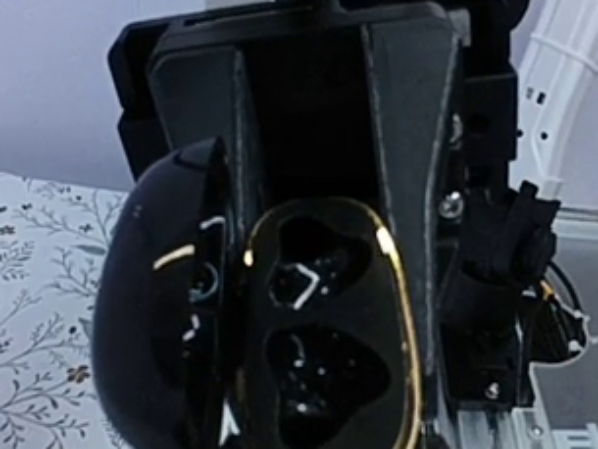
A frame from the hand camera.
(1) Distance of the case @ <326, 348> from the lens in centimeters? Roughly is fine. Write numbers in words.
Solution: Nine centimetres
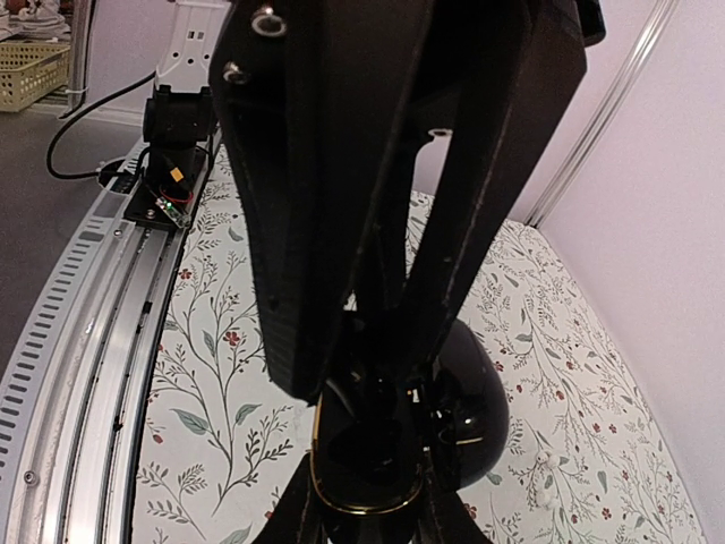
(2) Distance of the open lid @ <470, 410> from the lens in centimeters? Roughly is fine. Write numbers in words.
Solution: Seven centimetres
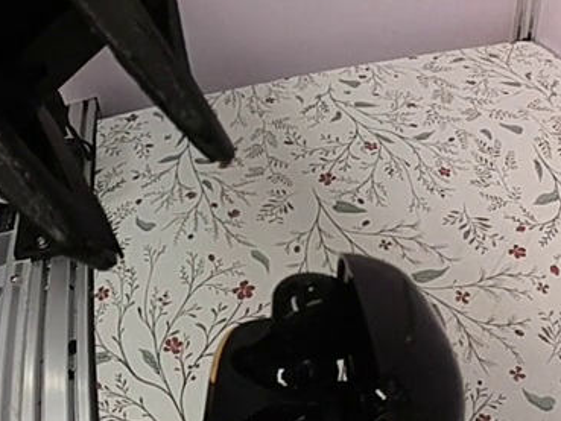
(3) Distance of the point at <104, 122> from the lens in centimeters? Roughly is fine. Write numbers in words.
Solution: Sixty-seven centimetres
